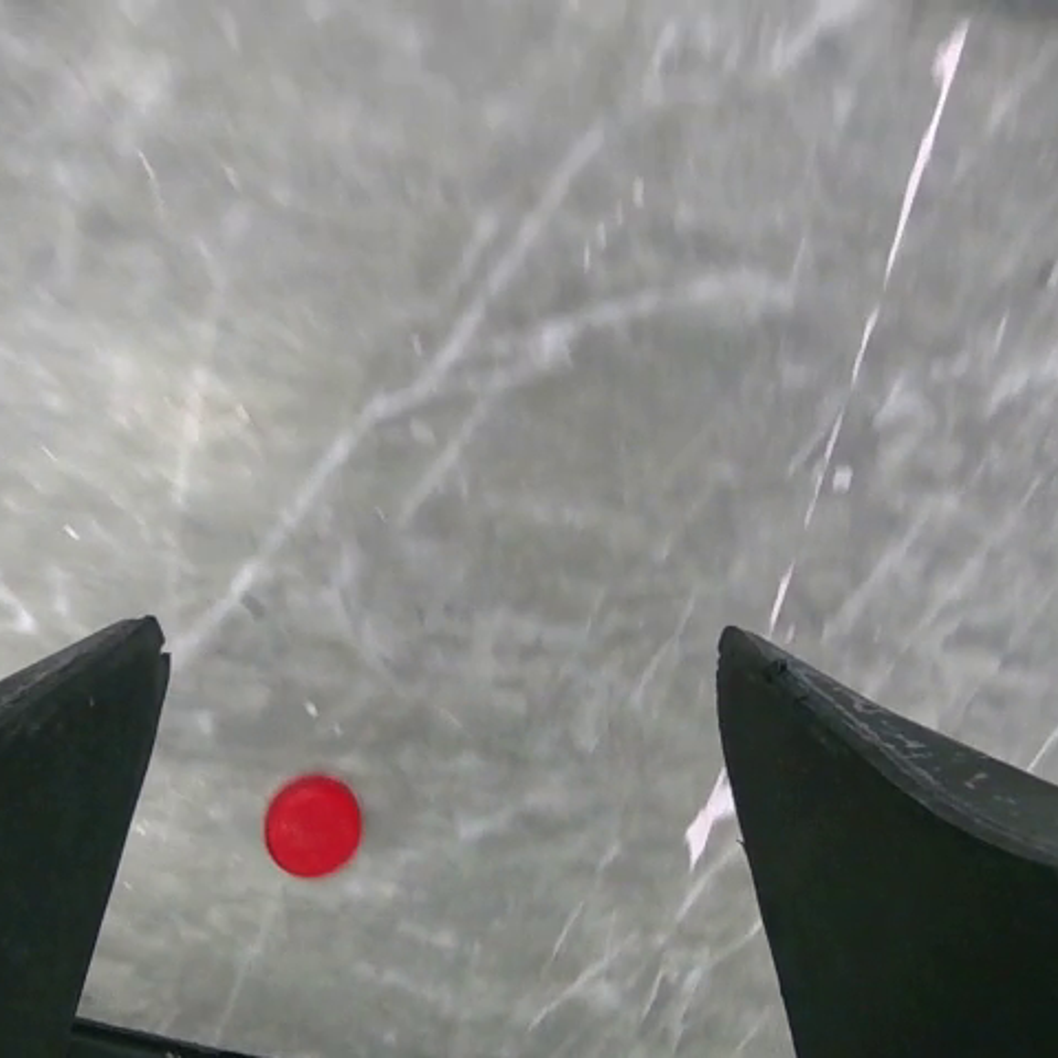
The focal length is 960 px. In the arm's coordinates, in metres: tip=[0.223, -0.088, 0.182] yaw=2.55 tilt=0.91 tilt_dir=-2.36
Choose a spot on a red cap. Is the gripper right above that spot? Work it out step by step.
Red cap: at (314, 816)
Spot straight below the gripper: (334, 584)
Gap right in the image ≈ -0.006 m
Gap up in the image ≈ -0.075 m
Image right, in the arm's axes = (cos(yaw), sin(yaw)) = (cos(2.55), sin(2.55)) = (-0.830, 0.558)
Image up, in the arm's axes = (-sin(yaw), cos(yaw)) = (-0.558, -0.830)
Move = gap right × image right + gap up × image up = -0.006 × (-0.830, 0.558) + (-0.075) × (-0.558, -0.830) = (0.047, 0.059) m
Target = tip + move = (0.223, -0.088) + (0.047, 0.059) = (0.270, -0.029) m
Distance to move = √(0.047² + 0.059²) = 0.075 m
Lined up (within 0.02 m)? 0.075 ≥ 0.02, so no
